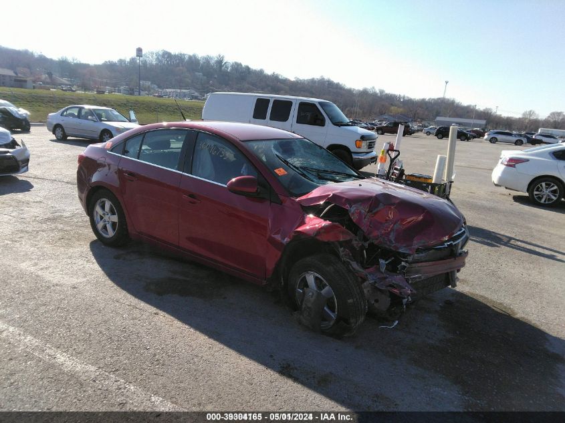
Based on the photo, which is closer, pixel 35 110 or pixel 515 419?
pixel 515 419

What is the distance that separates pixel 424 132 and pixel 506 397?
2250 inches

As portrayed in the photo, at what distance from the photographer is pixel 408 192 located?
12.5ft

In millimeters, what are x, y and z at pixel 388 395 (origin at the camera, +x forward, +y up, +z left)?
(2729, -1287, -741)

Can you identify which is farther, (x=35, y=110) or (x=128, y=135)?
(x=35, y=110)

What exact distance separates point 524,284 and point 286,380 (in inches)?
142

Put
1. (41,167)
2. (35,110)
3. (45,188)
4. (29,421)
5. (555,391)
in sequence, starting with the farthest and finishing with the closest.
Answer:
(35,110) > (41,167) > (45,188) > (555,391) > (29,421)

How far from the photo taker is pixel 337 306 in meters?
3.22

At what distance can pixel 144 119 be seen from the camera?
1385 inches

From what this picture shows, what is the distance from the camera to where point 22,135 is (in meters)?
17.3

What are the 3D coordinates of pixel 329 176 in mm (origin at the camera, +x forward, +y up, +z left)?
(4203, 381, -503)

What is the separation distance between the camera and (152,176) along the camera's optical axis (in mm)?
4371

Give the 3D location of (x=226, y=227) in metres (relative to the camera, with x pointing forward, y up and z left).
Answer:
(3.75, -0.15, 0.54)

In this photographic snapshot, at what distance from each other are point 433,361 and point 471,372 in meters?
0.28

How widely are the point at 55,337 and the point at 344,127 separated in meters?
9.68

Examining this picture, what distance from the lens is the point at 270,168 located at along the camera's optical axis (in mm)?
3760

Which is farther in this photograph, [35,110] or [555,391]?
[35,110]

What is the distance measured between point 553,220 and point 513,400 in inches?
276

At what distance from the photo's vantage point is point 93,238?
5387 millimetres

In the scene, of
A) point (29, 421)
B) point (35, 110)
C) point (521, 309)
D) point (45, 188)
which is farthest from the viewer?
point (35, 110)

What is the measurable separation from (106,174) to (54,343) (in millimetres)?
2328

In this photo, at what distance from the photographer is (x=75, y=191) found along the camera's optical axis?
7770 mm

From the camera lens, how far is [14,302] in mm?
3633
